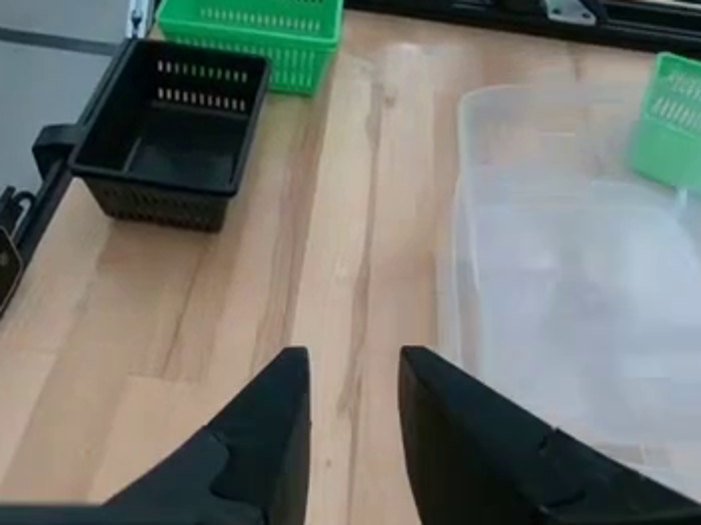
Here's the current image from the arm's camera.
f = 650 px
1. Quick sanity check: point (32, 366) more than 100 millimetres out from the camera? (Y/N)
Y.
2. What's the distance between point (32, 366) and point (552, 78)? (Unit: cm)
About 51.9 centimetres.
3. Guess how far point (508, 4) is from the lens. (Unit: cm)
About 67.0 centimetres.
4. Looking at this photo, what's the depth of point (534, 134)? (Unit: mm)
About 572 millimetres.
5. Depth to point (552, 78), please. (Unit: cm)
About 63.3 centimetres.
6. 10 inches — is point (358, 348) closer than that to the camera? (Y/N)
N.
